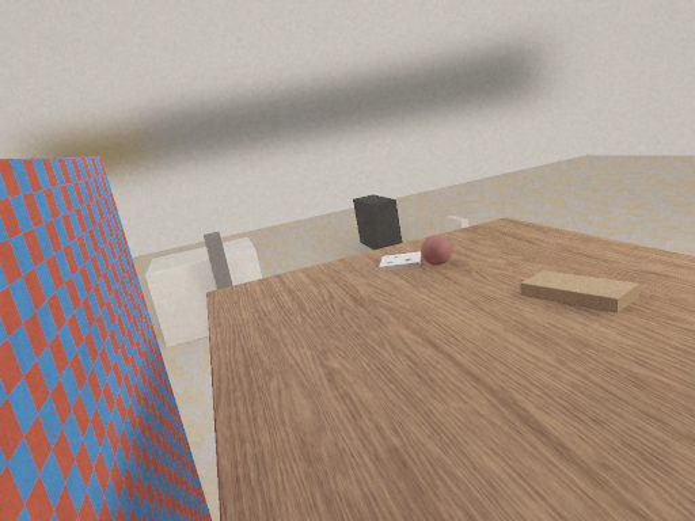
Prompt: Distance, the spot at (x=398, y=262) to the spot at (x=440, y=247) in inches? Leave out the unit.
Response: 3.9

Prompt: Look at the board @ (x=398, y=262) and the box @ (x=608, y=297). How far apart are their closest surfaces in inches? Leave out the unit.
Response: 9.8

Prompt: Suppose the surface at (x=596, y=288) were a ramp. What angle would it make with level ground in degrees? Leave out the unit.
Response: 1

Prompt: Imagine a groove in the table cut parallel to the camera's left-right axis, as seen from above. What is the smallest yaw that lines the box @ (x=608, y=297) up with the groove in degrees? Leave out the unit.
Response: 53

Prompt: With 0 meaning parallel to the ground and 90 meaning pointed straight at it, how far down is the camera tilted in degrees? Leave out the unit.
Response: 15

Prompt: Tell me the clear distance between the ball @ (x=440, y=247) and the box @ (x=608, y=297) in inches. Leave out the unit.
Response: 7.7

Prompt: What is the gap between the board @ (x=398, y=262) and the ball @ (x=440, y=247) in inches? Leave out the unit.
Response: 0.4

